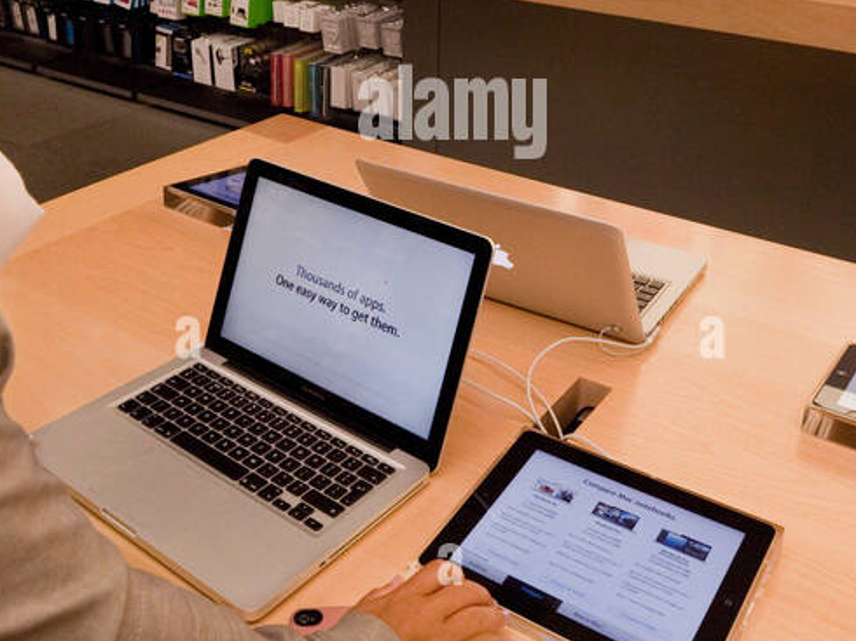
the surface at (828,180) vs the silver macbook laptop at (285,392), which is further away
The surface at (828,180).

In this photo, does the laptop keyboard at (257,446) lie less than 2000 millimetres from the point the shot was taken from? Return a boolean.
True

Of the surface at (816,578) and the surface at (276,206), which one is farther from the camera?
The surface at (276,206).

